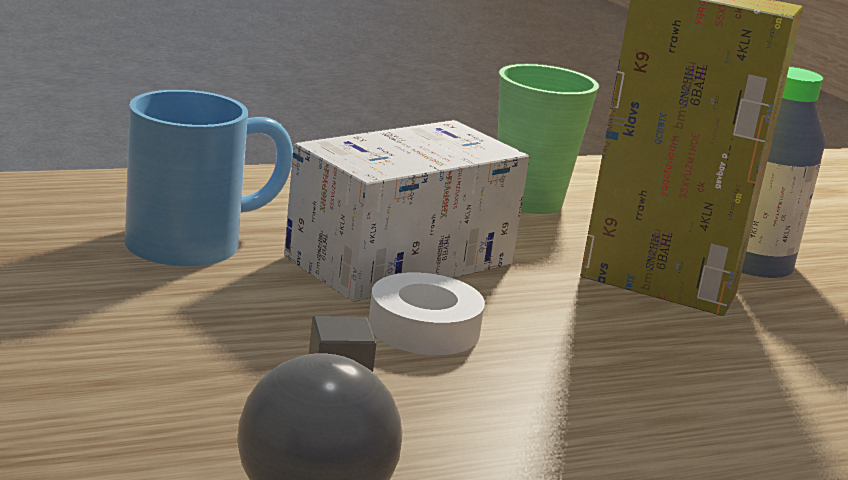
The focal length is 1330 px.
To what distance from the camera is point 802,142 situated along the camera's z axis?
2.651 ft

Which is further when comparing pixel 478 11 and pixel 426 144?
pixel 478 11

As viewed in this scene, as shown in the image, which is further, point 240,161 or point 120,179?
point 120,179

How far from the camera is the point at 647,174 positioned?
0.768 m

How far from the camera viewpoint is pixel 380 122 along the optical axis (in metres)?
3.093

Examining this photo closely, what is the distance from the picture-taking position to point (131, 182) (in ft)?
2.450

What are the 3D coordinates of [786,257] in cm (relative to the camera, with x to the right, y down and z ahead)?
(22.9, 1.1, 83.9)

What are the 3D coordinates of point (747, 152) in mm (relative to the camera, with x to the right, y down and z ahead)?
(180, -49, 741)

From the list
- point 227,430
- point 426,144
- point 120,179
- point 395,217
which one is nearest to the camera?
point 227,430

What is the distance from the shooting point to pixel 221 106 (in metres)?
0.776

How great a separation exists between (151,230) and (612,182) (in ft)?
0.875

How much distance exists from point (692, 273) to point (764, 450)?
0.523ft

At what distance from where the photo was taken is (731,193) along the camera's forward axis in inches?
29.62

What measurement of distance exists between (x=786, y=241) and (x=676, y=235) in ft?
0.330

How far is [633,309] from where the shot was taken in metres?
0.772

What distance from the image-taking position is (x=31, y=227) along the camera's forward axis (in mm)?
776

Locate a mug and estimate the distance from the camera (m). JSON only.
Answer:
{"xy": [193, 175], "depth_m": 0.731}

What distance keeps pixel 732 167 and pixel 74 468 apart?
39.7cm
